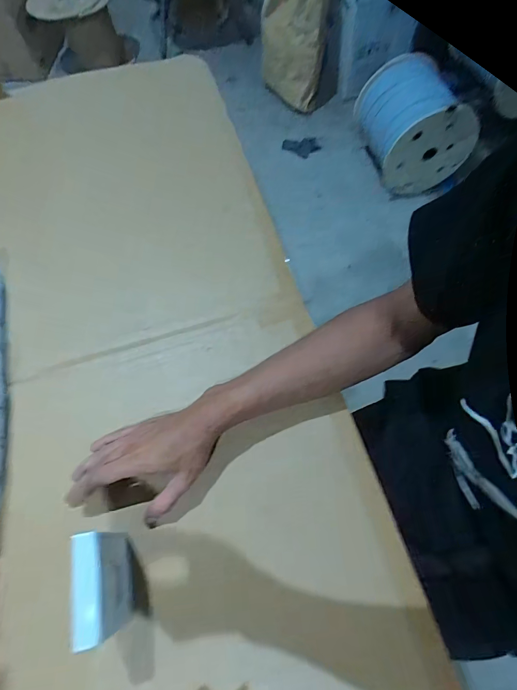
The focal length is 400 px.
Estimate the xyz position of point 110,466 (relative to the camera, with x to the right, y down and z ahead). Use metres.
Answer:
(-0.153, 0.126, 0.410)

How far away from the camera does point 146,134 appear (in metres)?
0.775

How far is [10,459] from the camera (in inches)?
18.99

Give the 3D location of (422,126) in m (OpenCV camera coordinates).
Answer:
(0.549, -0.732, 1.326)

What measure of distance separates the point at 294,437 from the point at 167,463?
147mm

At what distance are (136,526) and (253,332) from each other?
0.878 feet

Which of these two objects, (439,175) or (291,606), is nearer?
(291,606)

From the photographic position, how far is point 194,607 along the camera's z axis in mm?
394

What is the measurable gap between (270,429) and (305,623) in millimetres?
192

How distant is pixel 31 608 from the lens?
0.433m

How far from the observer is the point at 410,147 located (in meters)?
1.401

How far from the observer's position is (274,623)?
38.9 cm

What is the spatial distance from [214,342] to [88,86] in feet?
1.939

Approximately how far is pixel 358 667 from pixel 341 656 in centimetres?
1.6

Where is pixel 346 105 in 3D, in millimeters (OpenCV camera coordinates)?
(395, -1073, 1770)

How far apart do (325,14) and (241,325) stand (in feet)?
6.022

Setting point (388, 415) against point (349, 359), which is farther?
point (388, 415)

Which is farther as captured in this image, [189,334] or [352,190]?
[352,190]

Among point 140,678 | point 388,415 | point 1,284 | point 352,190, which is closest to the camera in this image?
point 140,678

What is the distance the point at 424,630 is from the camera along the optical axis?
0.374m

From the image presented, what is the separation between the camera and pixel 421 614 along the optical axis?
0.380 m

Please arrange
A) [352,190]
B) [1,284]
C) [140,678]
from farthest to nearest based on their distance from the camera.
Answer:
[352,190]
[1,284]
[140,678]

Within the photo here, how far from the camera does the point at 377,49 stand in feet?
5.644
